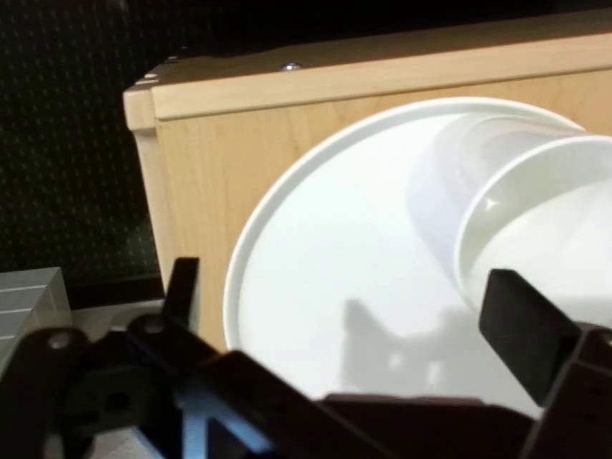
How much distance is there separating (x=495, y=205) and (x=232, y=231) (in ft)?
0.517

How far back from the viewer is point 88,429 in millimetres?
107

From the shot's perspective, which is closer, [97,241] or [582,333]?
[582,333]

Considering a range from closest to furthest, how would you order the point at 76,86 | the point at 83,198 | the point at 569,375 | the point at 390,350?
the point at 569,375
the point at 390,350
the point at 76,86
the point at 83,198

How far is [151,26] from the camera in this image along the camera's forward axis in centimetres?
96.0

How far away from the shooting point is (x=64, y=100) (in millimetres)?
993

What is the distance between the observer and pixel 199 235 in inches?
12.82

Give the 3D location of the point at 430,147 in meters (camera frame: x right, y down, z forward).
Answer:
(0.071, -0.047, 0.309)

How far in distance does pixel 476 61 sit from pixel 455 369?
0.205 m

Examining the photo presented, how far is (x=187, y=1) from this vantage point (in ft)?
3.122

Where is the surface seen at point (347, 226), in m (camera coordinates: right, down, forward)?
(0.025, -0.002, 0.327)

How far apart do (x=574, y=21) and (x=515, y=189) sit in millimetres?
163

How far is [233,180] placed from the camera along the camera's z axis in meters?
0.314

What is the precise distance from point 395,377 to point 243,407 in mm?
309

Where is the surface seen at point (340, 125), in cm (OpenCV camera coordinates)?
(2.0, -6.0, 30.8)

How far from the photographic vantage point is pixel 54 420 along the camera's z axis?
3.22 inches

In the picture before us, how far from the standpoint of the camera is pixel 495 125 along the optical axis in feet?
0.950

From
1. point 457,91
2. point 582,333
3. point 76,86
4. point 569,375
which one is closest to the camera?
point 569,375

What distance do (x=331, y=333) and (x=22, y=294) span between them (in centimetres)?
72.1

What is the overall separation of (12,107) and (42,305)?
414mm

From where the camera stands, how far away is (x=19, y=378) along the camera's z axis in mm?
90

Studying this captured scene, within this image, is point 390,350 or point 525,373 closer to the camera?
point 525,373

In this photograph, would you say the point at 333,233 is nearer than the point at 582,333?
No
